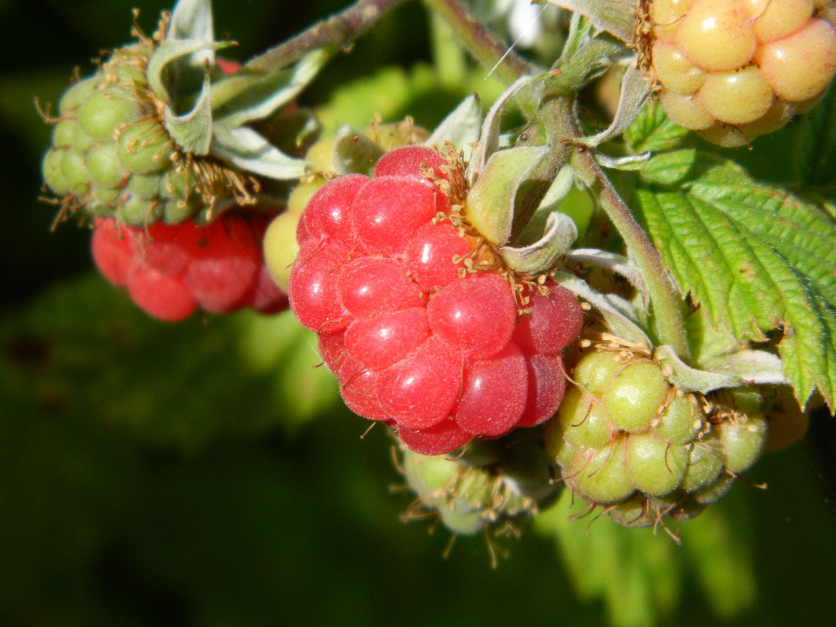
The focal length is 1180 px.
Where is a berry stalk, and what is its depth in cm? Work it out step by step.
Position in the image: (638, 252)
Edges: (577, 136), (689, 355)
Span in the image = √((689 − 577)² + (355 − 136)²) = 246 px
Real span ≈ 1.5 cm
Depth = focal length × real span / span in the image = 1180 × 1.5 / 246 = 7.2 cm
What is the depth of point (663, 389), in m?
0.074
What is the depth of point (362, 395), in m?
0.072
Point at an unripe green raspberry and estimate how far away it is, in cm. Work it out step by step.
Position in the image: (651, 439)
Edges: (546, 426), (759, 451)
Span in the image = √((759 − 546)² + (451 − 426)²) = 214 px
Real span ≈ 1.4 cm
Depth = focal length × real span / span in the image = 1180 × 1.4 / 214 = 7.7 cm
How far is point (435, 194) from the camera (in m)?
0.071
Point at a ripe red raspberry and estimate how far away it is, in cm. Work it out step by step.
Position in the image: (424, 312)
Edges: (319, 191), (524, 425)
Span in the image = √((524 − 319)² + (425 − 191)²) = 311 px
Real span ≈ 1.9 cm
Depth = focal length × real span / span in the image = 1180 × 1.9 / 311 = 7.2 cm
